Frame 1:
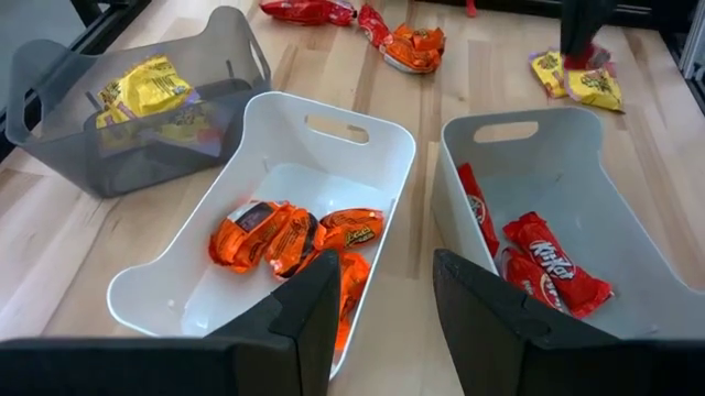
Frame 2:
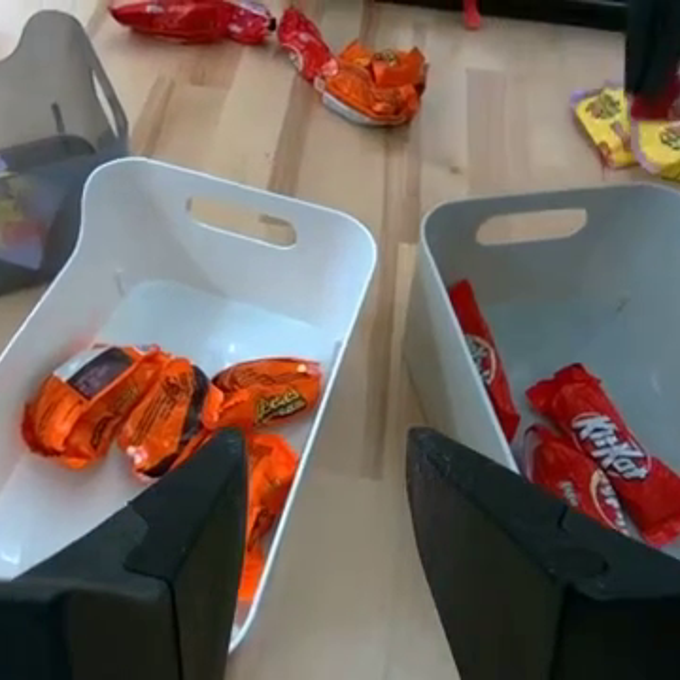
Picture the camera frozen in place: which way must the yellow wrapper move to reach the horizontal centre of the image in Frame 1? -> left
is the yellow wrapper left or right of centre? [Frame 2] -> right
